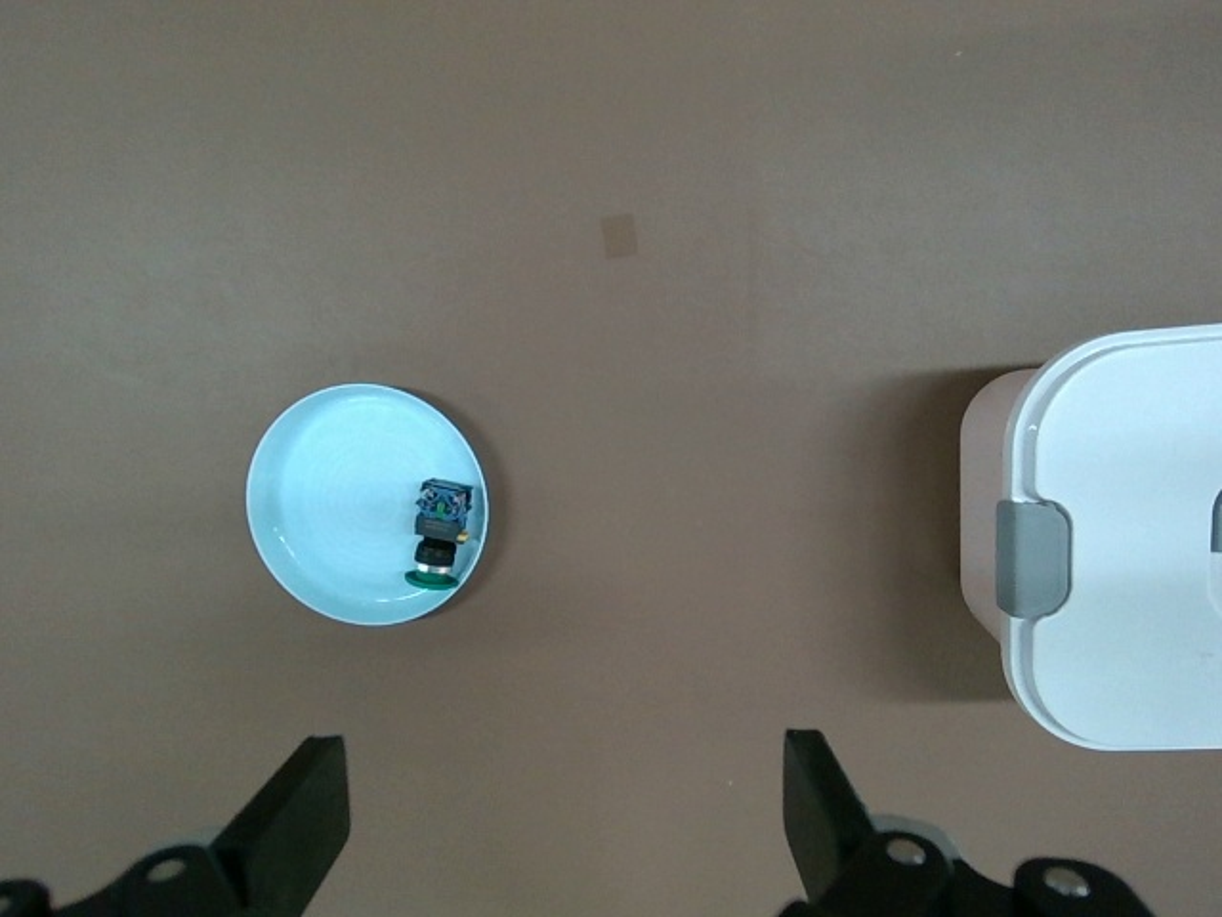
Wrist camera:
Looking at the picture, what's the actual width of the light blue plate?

I'd estimate 184 millimetres.

